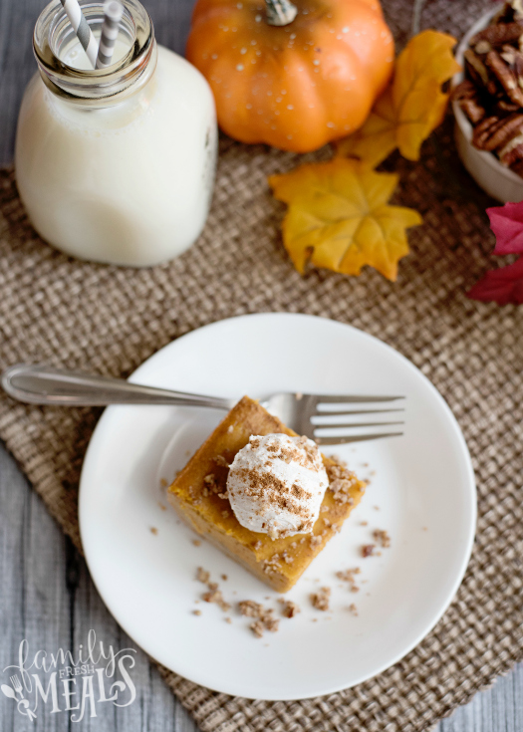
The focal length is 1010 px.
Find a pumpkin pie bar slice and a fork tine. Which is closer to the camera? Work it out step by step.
Pumpkin pie bar slice: pixel (221, 518), depth ≈ 41.1 cm
Fork tine: pixel (351, 398), depth ≈ 45.3 cm
Comparison: 41.1 < 45.3
Answer: pumpkin pie bar slice
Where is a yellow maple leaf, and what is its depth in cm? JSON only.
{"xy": [343, 217], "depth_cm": 46.7}
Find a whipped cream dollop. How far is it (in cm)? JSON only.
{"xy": [277, 485], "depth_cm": 39.5}
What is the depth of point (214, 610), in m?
0.43
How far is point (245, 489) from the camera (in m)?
0.40
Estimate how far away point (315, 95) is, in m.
0.45
